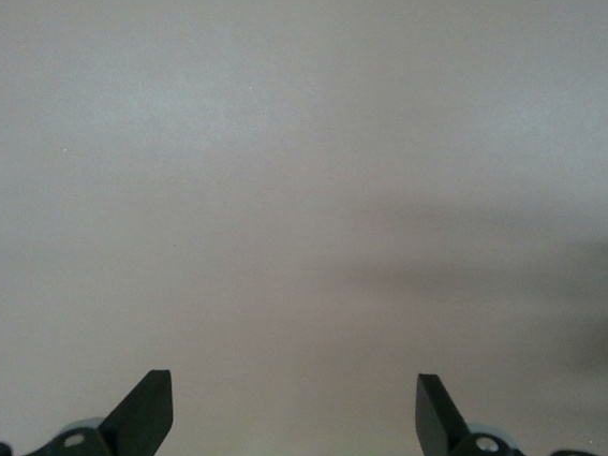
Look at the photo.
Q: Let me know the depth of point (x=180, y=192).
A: 619 millimeters
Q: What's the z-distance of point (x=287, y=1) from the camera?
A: 571 millimeters
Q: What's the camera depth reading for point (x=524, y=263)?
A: 619 millimeters
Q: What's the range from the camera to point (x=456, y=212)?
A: 610 millimeters
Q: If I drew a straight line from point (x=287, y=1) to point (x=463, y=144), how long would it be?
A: 314 millimeters
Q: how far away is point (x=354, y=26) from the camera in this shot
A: 573 millimeters
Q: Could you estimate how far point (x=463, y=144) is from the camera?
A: 594 millimeters
